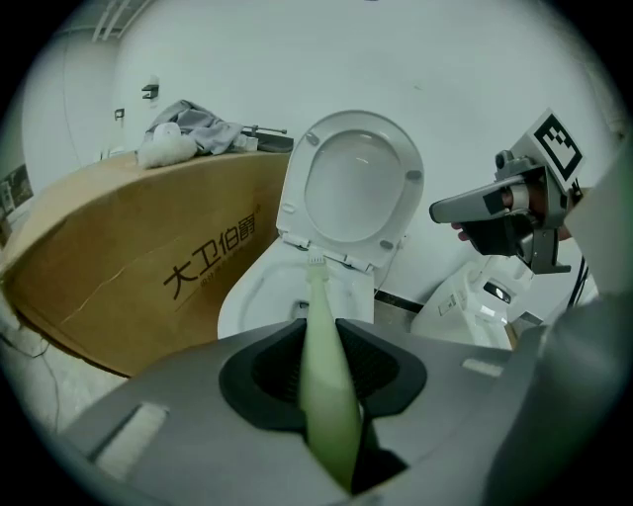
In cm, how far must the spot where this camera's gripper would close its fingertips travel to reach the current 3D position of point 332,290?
38.9

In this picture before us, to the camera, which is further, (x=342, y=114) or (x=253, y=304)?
(x=253, y=304)

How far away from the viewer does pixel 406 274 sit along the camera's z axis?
2.467ft

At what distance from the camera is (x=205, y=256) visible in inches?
12.73

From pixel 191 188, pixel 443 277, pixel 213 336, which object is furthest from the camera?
pixel 443 277

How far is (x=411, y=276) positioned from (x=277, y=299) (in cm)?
71.1

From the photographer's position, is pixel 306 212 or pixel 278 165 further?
pixel 278 165

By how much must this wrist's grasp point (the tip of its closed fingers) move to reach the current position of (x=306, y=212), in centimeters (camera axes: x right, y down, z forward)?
(-4.4, -15.8, 30.1)

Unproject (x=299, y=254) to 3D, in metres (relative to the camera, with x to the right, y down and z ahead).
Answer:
(-0.063, 0.013, 0.474)

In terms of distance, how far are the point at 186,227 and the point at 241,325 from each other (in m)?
0.238

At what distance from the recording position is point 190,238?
0.859 ft

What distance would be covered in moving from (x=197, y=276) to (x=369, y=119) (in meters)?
0.562

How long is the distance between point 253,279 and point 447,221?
0.396 meters

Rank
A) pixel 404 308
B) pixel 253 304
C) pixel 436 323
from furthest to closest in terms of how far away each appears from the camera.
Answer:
pixel 404 308, pixel 436 323, pixel 253 304

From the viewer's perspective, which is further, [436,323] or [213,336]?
[436,323]

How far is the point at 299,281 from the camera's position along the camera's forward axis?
0.509m

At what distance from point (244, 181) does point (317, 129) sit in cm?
23.1

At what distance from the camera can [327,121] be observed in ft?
0.964

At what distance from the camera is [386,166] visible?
318 millimetres

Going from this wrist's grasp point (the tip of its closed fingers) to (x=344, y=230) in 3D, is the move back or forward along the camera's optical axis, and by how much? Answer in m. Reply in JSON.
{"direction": "forward", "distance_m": 0.306}

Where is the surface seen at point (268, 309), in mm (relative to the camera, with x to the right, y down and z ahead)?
(-151, 179, 419)

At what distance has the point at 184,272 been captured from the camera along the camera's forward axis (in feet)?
0.884

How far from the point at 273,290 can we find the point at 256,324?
0.391 ft

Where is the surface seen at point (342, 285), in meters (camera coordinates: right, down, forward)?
(0.076, 0.111, 0.466)

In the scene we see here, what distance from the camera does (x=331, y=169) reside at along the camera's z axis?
355mm

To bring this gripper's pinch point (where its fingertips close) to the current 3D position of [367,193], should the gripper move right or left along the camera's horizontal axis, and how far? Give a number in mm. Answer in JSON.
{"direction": "right", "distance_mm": 117}

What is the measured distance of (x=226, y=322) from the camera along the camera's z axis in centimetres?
25.8
